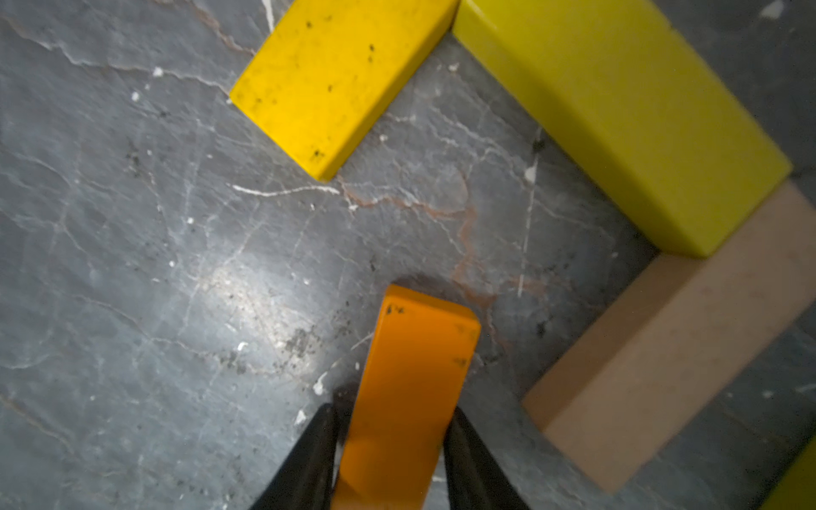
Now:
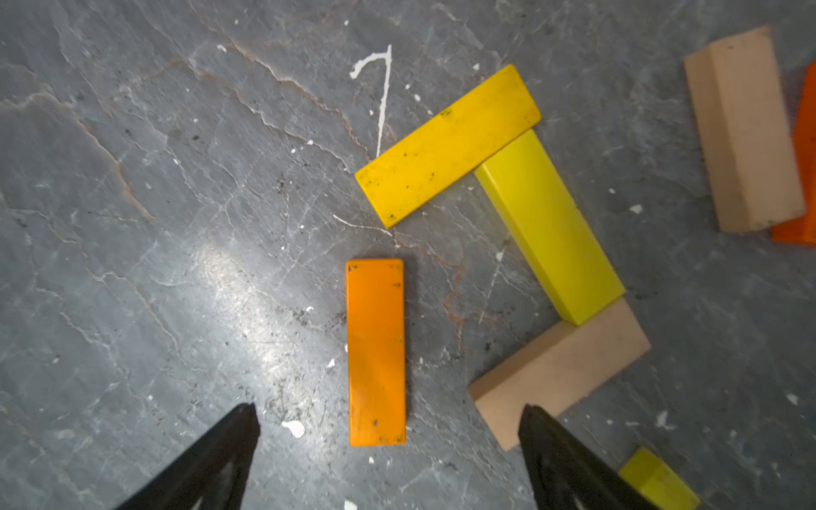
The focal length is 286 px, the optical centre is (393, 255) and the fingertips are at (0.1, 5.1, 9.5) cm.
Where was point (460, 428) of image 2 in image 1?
[521, 460]
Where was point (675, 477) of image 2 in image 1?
out of view
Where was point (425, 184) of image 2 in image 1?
[361, 72]
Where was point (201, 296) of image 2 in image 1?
[79, 370]
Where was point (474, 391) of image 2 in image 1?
[537, 410]
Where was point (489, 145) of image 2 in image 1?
out of view
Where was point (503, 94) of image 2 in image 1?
out of view
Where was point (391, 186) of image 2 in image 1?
[300, 96]
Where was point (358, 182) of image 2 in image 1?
[245, 112]
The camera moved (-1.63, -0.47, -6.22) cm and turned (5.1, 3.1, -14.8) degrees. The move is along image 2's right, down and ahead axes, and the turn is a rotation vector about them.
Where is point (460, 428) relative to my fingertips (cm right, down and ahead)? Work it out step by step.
Match in image 1: (521, 460)
Lens distortion: small
Corrected for the turn = (521, 460) rotated by (-5.1, -3.1, 14.8) degrees = (449, 523)
Parallax in y = 523 - 428 = 95 px
Pixels from centre = 523 - 255 = 268 px
Depth = (focal length · move down - pixels from centre · move ahead) / parallax = (286 · (-0.47) - 268 · (-6.22)) / 95 = (-134.42 - (-1666.96)) / 95 = 1532.54 / 95 = 16.1 cm
Right of the camera ≈ 3.8 cm
Down from the camera ≈ 9.1 cm
From the fingertips = (right, down, depth) - fingertips = (3.8, 9.1, 16.1) - (0.1, 5.1, 9.5) = (3.7, 4.0, 6.6) cm
Between the fingers? no
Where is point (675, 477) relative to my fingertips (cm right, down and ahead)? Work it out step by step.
Match in image 1: out of view, so can't triangulate
Depth ≈ 14.6 cm
Right of the camera ≈ 14.5 cm
Down from the camera ≈ 10.6 cm
From the fingertips = (right, down, depth) - fingertips = (14.5, 10.6, 14.6) - (0.1, 5.1, 9.5) = (14.4, 5.5, 5.1) cm
Between the fingers? no
